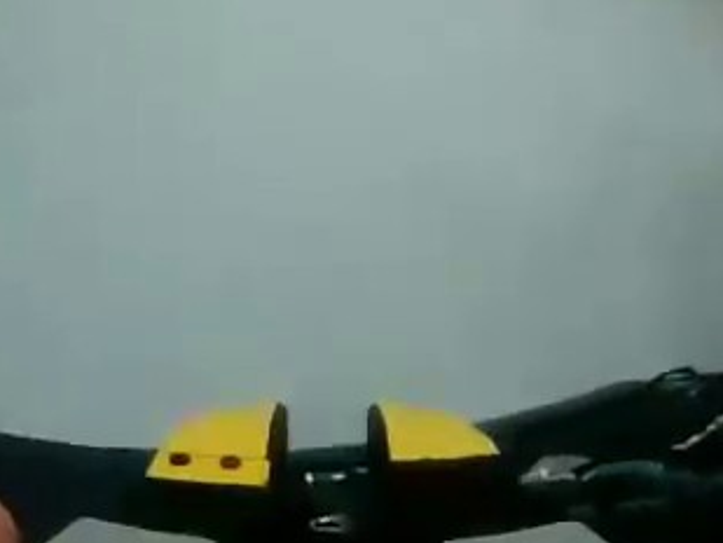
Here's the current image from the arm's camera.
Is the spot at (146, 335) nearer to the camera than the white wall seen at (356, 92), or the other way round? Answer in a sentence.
The spot at (146, 335) is closer to the camera.
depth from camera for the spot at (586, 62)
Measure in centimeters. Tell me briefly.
93.4 cm from the camera.
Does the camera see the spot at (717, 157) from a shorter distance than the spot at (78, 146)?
no
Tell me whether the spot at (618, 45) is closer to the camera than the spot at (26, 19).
no
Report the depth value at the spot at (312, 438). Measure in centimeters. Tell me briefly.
Somewhere near 64.5 cm.
